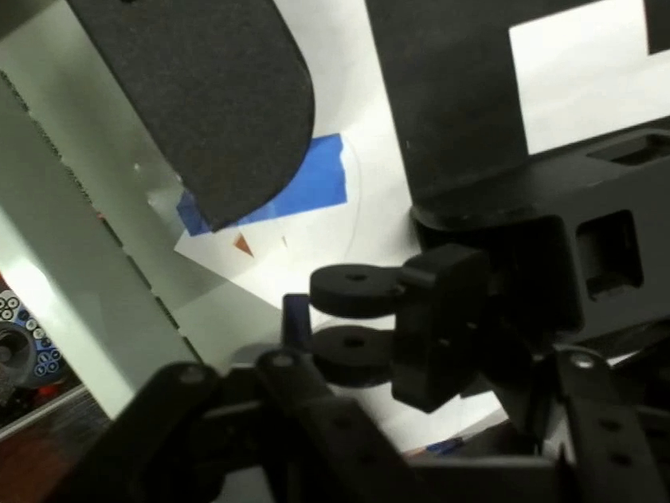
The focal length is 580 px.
Q: Please tell me whether pixel x=15, y=458 or pixel x=639, y=266 is farther from the camera.
A: Pixel x=15, y=458.
Q: Is distance camera to pixel x=455, y=210 smaller than 8 cm?
A: Nope.
Q: Pixel x=455, y=210 is how far from pixel x=98, y=225? Answer in cm.
A: 12 cm.
Q: How do pixel x=447, y=59 and pixel x=372, y=273 compare, which is closer to the camera?
A: Pixel x=372, y=273.
Q: Looking at this photo, what's the depth of pixel x=29, y=176? Answer in cm.
A: 16 cm.
Q: Estimate depth: pixel x=98, y=225. Answer in cm.
A: 19 cm.
Q: Can you estimate how far pixel x=15, y=458 is from pixel x=29, y=176? Answer in cm.
A: 72 cm.
